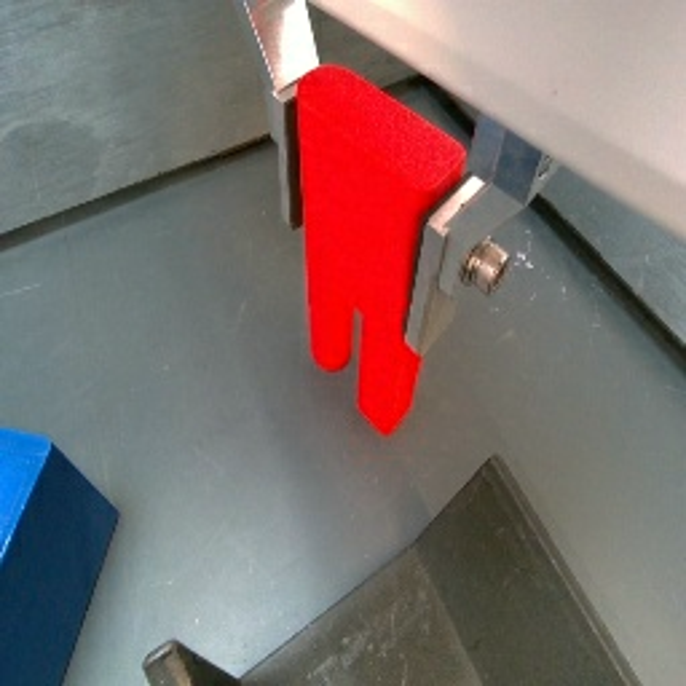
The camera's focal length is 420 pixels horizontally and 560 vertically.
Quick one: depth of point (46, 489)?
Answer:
about 0.127 m
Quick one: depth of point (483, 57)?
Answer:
about 0.069 m
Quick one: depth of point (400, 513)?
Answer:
about 0.169 m
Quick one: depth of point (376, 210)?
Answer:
about 0.119 m
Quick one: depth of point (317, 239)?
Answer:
about 0.147 m
